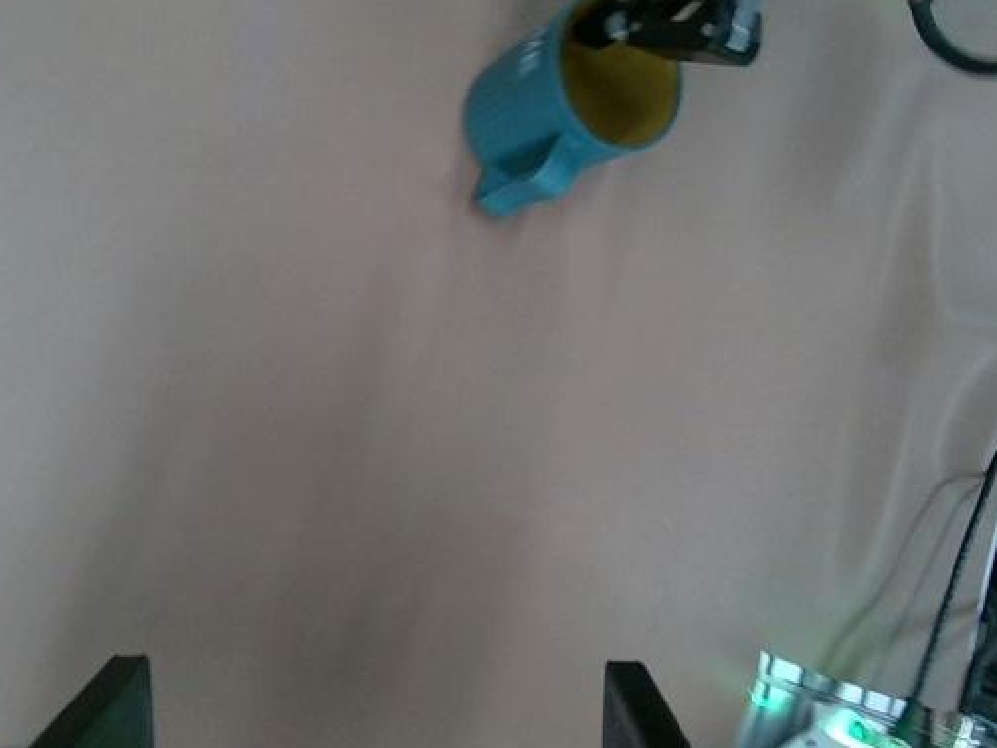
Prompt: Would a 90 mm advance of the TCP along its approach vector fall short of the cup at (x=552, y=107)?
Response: yes

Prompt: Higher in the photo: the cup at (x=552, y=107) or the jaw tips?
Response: the cup at (x=552, y=107)

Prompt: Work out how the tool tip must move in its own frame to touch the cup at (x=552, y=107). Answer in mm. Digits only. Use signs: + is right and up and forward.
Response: [+70, +176, +222]

